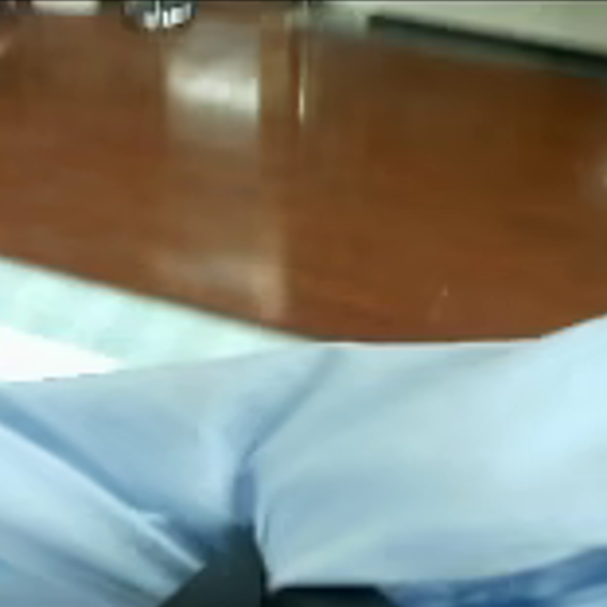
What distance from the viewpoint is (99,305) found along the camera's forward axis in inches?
37.98

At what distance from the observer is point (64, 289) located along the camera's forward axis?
978 mm

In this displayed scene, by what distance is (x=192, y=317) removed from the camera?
37.80 inches

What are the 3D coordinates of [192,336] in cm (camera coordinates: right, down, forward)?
(-11.7, 3.5, 93.9)

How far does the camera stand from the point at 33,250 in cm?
103.3

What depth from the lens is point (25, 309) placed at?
3.125ft

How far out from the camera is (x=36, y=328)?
933mm

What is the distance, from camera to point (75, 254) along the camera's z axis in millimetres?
1034

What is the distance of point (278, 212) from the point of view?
1118 mm

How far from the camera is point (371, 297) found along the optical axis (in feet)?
3.321
